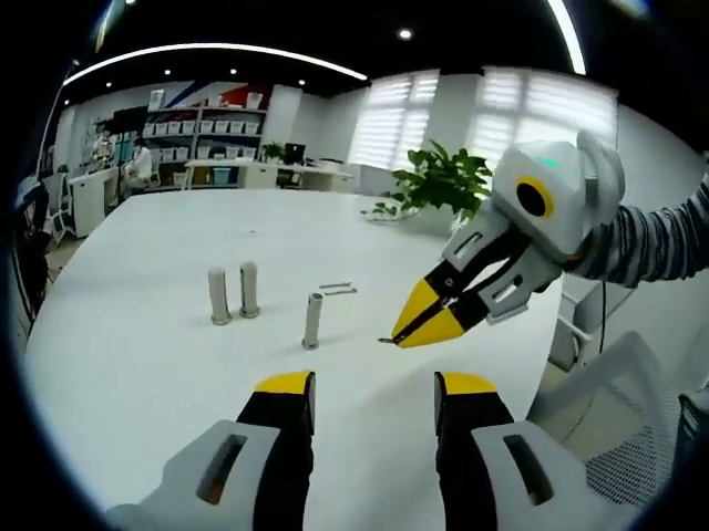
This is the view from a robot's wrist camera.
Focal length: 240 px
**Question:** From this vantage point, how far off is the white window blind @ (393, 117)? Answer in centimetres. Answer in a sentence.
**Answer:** The depth at the white window blind @ (393, 117) is 314.6 cm.

